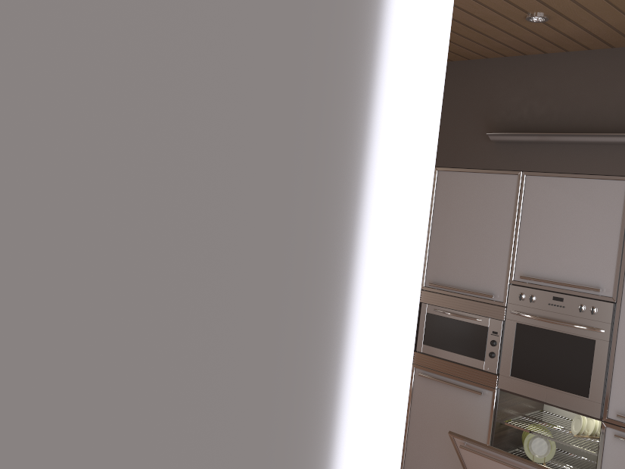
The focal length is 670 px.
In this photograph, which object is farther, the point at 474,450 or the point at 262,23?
the point at 474,450

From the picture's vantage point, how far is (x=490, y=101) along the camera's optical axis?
386 centimetres

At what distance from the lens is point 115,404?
21.3 inches

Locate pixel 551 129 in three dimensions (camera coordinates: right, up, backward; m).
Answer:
(1.30, 0.57, -3.58)

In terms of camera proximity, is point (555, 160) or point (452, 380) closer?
point (555, 160)

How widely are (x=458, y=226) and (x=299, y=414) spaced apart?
135 inches

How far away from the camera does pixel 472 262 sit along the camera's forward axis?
3908 mm

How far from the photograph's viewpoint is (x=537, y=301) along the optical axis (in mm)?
3591

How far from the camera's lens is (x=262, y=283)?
63 centimetres

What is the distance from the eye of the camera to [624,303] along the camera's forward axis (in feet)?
10.7

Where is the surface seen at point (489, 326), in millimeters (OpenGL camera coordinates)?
(1009, -523, -3803)

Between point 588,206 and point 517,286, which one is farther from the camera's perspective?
point 517,286

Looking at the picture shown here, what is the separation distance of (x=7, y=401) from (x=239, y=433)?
0.22m

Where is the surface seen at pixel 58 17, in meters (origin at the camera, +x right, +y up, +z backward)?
(-0.18, 0.15, -0.48)

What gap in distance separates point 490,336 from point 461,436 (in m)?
0.65

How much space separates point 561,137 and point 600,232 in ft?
1.74

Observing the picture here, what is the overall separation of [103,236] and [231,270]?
13 centimetres

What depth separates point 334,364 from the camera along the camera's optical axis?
0.72m

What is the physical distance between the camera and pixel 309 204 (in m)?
0.67

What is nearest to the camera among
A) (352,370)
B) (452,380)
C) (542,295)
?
(352,370)

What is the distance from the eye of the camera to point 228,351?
0.61m

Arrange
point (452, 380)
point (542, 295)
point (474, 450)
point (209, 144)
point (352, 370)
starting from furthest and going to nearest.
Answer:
point (452, 380) > point (542, 295) > point (474, 450) > point (352, 370) > point (209, 144)

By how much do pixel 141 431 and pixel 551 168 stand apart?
3.37 metres
